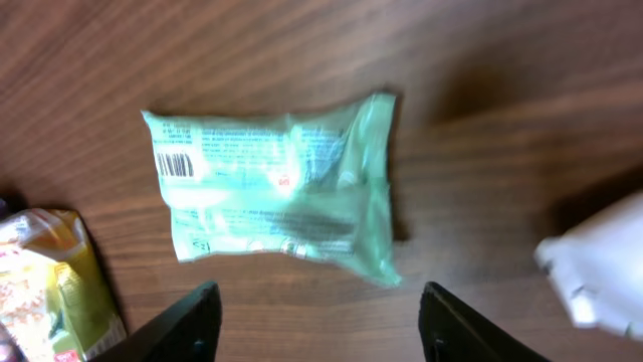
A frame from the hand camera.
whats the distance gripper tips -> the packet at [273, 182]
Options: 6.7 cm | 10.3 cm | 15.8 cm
6.7 cm
